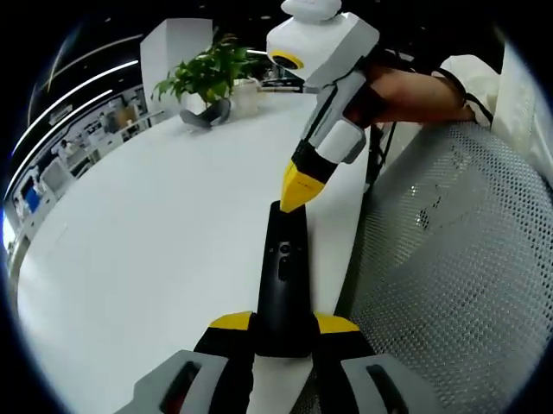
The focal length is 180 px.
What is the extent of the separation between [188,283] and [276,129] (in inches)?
16.31

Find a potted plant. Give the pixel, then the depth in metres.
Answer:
[207,73], 0.400 metres

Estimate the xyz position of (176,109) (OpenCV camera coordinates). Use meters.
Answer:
(-1.587, -1.622, 1.924)

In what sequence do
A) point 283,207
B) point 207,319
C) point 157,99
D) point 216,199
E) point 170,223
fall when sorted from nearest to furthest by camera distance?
point 207,319, point 283,207, point 170,223, point 216,199, point 157,99

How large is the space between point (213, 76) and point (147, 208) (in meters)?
0.488

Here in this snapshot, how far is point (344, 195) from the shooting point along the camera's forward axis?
0.229 metres

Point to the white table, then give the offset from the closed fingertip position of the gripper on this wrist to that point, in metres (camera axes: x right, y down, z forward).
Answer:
(155, 241), offset (-0.152, -0.026, 0.052)

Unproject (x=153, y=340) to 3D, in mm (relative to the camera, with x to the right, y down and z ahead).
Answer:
(-113, 101, 100)

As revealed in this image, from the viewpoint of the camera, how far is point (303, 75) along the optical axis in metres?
0.127

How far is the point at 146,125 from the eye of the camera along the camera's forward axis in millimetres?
2179

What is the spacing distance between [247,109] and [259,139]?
0.262 m

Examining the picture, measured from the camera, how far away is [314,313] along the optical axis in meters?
0.101

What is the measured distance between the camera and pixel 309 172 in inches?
5.33

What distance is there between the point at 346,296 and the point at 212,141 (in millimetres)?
426

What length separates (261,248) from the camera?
172 mm

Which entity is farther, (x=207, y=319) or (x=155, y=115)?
(x=155, y=115)

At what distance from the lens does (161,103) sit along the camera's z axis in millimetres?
1882

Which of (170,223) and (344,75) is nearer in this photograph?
(344,75)

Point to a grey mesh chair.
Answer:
(449, 276)

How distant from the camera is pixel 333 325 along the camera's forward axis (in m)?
0.086

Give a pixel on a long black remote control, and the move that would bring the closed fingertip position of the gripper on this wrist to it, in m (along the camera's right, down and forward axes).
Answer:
(283, 267), offset (0.001, -0.014, 0.017)
